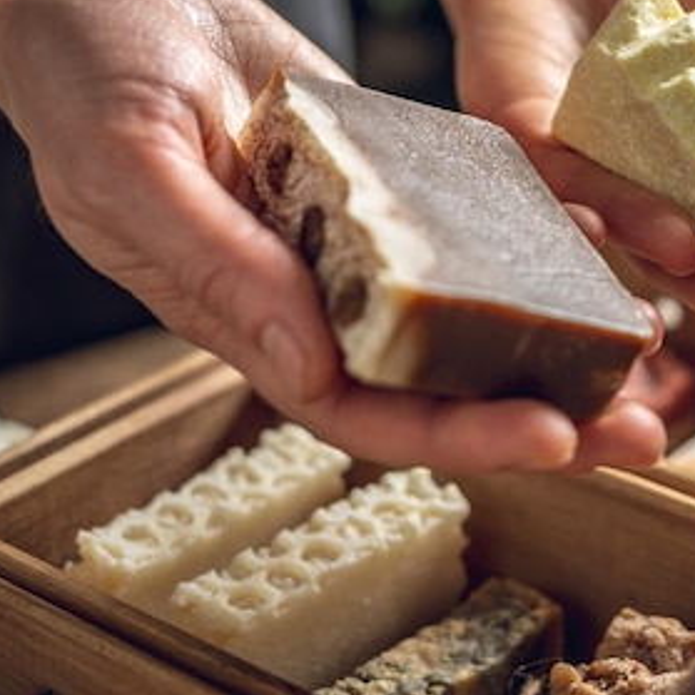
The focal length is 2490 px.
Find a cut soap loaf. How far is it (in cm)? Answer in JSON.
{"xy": [439, 250], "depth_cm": 48.1}
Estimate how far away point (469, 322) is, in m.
0.469
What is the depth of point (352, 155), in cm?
50.2
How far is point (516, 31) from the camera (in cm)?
63.7
